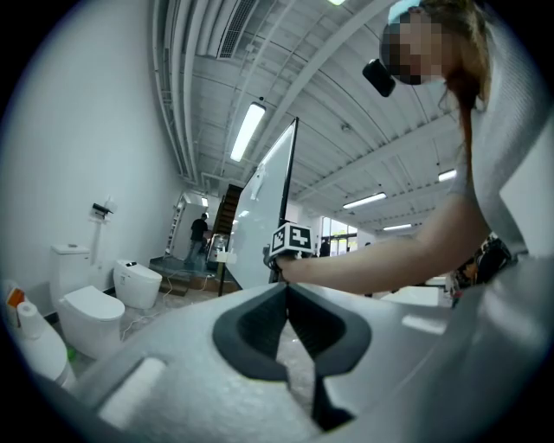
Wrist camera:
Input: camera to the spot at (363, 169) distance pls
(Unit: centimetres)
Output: That's 201.9cm.
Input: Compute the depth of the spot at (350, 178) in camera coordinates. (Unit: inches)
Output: Close to 101.8in.
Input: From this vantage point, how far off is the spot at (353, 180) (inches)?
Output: Approximately 102.9in.
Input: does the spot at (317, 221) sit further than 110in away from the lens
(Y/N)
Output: Y.
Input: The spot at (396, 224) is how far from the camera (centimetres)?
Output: Looks like 340.4cm.
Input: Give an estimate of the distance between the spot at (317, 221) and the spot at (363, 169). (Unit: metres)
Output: approx 2.218m
